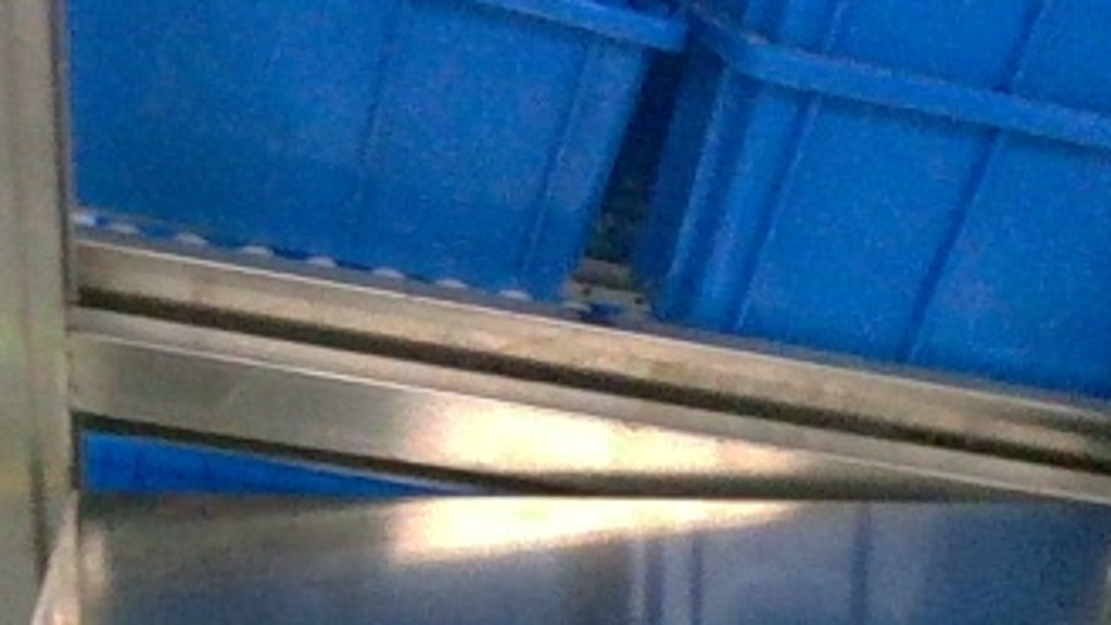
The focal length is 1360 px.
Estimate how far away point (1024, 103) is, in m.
0.664
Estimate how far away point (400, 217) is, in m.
0.738
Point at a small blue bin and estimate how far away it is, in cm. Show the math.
Position in the image: (845, 204)
Endpoints: (912, 364), (973, 90)
Apparent size = sqrt((973 - 912)^2 + (364 - 90)^2) = 281 px
Physical size ≈ 15.2 cm
Depth = focal length * physical size / apparent size = 1360 * 15.2 / 281 = 73.6 cm
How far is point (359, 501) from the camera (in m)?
0.628
